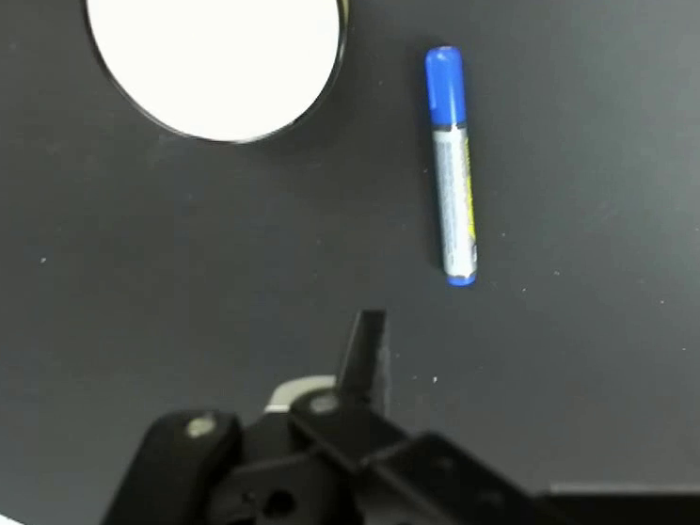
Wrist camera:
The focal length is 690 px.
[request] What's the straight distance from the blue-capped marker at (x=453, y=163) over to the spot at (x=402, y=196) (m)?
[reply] 0.045
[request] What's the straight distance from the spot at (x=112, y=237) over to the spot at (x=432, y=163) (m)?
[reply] 0.182
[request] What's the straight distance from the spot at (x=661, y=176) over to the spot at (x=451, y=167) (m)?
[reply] 0.121
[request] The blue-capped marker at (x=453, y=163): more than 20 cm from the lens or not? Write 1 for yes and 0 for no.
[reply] 1
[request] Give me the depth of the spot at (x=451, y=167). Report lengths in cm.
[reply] 34.5
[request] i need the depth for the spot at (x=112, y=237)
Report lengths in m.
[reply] 0.404
